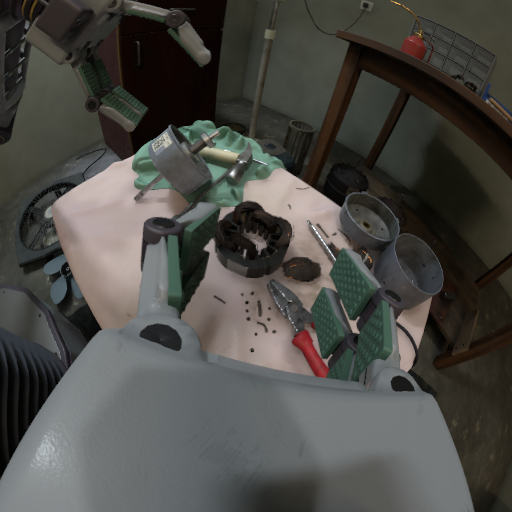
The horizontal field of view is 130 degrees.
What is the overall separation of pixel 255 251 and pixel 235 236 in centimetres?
2.9

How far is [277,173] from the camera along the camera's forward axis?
409 mm

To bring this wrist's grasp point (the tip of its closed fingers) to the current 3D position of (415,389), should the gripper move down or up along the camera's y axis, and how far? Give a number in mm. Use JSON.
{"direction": "down", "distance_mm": 24}

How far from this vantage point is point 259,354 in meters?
0.226

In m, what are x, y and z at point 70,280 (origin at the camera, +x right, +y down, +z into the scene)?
(-0.692, 0.091, 0.638)

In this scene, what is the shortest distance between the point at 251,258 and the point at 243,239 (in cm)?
2.9

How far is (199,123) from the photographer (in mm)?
436

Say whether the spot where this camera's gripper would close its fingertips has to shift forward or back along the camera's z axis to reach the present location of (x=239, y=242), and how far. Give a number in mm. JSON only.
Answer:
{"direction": "forward", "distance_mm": 126}

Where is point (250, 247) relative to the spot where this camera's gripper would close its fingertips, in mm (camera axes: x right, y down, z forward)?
(-14, -19, 126)

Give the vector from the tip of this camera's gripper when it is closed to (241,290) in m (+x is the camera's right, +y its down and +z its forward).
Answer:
(-0.025, 0.031, 0.138)

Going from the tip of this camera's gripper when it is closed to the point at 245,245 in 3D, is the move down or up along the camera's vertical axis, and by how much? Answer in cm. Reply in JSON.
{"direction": "up", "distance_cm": 2.2}

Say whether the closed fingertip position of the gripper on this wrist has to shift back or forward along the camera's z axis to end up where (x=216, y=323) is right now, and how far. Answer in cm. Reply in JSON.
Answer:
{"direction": "forward", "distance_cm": 10.7}

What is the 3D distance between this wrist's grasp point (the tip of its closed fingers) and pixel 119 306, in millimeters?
202

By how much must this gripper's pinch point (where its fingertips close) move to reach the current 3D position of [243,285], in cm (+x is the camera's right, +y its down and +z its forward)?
(-2.3, 2.6, 14.2)

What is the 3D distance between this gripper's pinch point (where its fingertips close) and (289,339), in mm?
144

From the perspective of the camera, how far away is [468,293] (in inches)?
30.19

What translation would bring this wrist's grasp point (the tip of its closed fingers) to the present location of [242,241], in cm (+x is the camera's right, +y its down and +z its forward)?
(-2.3, -2.6, 12.7)

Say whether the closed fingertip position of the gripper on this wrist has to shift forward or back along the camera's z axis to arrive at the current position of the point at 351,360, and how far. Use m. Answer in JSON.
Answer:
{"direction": "back", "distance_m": 0.040}

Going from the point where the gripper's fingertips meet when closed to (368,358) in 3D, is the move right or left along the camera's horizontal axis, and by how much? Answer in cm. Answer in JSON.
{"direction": "right", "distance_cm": 2.8}
